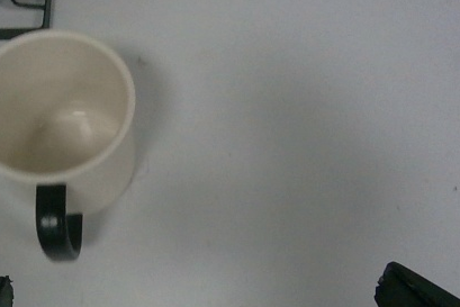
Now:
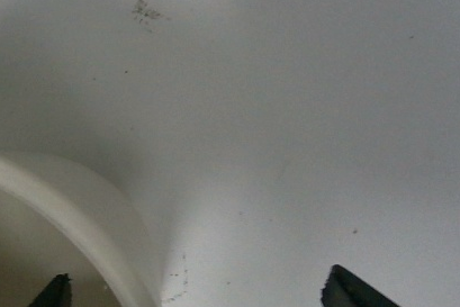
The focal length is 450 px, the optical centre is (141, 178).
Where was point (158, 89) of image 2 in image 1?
[140, 89]
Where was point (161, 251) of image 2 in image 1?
[134, 156]
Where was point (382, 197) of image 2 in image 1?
[242, 141]
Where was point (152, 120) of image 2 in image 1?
[136, 101]
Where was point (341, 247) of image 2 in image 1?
[222, 161]
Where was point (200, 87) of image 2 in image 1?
[159, 89]
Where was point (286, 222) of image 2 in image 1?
[195, 148]
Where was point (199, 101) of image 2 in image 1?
[158, 95]
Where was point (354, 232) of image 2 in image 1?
[229, 155]
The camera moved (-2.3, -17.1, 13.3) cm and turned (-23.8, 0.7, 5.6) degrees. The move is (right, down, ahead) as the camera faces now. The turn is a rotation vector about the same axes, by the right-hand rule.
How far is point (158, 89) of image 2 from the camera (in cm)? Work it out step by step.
In image 1: (140, 89)
Lens distortion: small
Without the rotation = (140, 89) rotated by (23.8, -0.7, -5.6) degrees = (113, -136)
Parallax in y = -136 − 89 = -225 px
Pixels from centre = -136 − 178 = -314 px
Depth = (focal length × move down − pixels from centre × move ahead) / parallax = (450 × (-17.1) − (-314) × 13.3) / (-225) = (-7695 − (-4176.2)) / (-225) = -3518.8 / (-225) = 15.6 cm
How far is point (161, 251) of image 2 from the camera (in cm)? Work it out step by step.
In image 1: (134, 156)
Lens distortion: small
Without the rotation = (134, 156) rotated by (23.8, -0.7, -5.6) degrees = (115, -46)
Parallax in y = -46 − 251 = -297 px
Pixels from centre = -46 − 178 = -224 px
Depth = (focal length × move down − pixels from centre × move ahead) / parallax = (450 × (-17.1) − (-224) × 13.3) / (-297) = (-7695 − (-2979.2)) / (-297) = -4715.8 / (-297) = 15.9 cm
